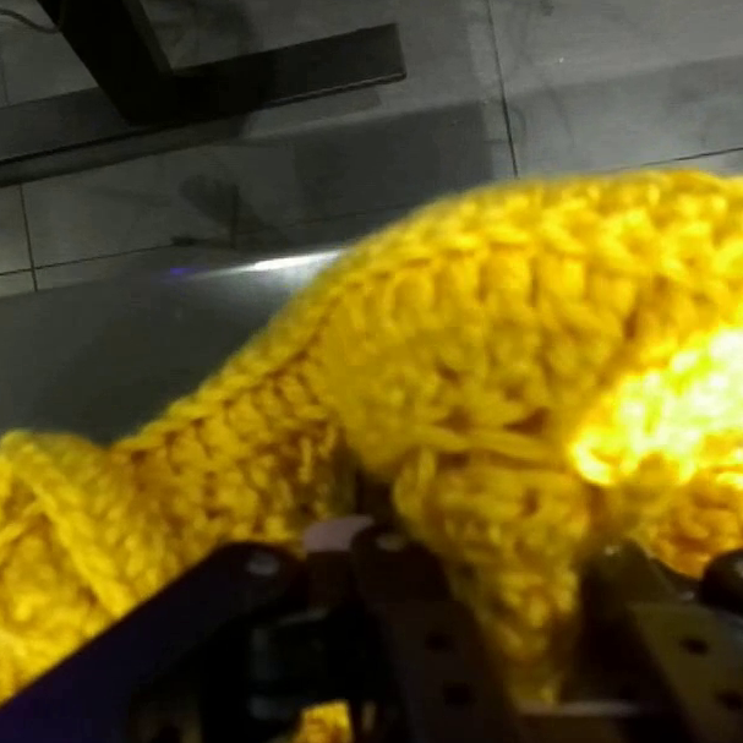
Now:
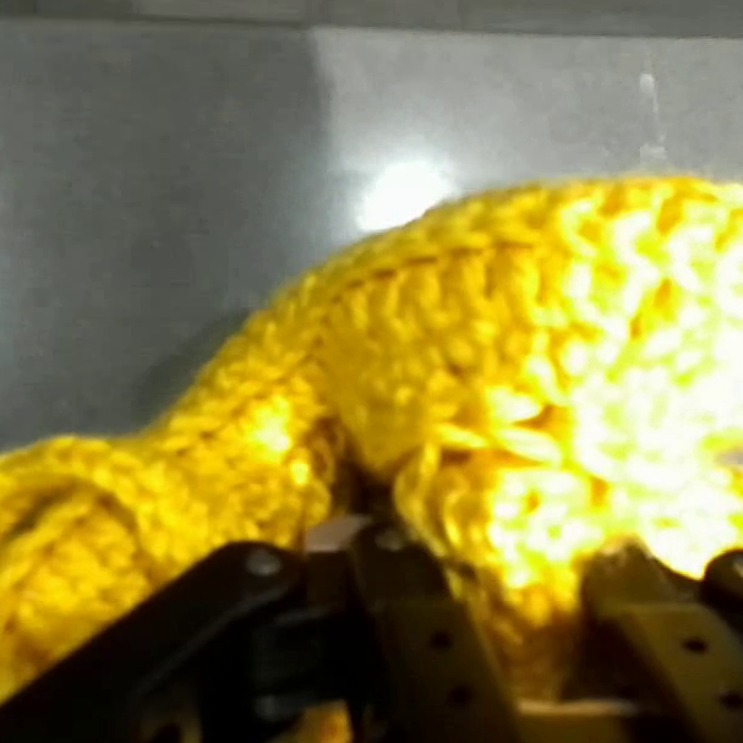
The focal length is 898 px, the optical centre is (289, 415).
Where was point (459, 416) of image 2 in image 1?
moved
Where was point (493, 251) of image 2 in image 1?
moved
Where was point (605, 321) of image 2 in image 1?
moved
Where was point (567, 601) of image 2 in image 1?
moved
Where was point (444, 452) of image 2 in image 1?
moved
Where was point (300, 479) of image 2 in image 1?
moved
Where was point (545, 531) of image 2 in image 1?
moved
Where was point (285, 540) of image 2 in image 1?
moved
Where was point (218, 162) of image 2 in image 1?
out of view
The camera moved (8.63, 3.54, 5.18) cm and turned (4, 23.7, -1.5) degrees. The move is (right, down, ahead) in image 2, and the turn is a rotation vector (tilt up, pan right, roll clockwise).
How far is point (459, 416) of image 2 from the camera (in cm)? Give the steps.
Same point in image 1: it moved, so can't triangulate
Estimated depth ≈ 12.7 cm
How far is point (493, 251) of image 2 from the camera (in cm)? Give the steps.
Same point in image 1: it moved, so can't triangulate
Estimated depth ≈ 13.0 cm
